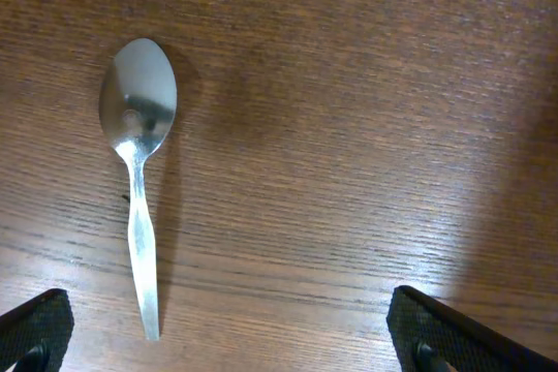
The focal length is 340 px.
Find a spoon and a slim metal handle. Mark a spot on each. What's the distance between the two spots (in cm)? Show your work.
Spoon: pixel (138, 91), depth ≈ 11.9 cm
Slim metal handle: pixel (141, 227), depth ≈ 13.9 cm
Gap in the image plane ≈ 5.1 cm
Depth gap = 13.9 − 11.9 = 2.0 cm
Total distance = √(gap in the image plane² + depth gap²) = √(5.1² + 2.0²) = 5.5 cm
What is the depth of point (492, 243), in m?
0.138
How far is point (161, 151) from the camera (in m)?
0.133
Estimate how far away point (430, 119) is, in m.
0.123
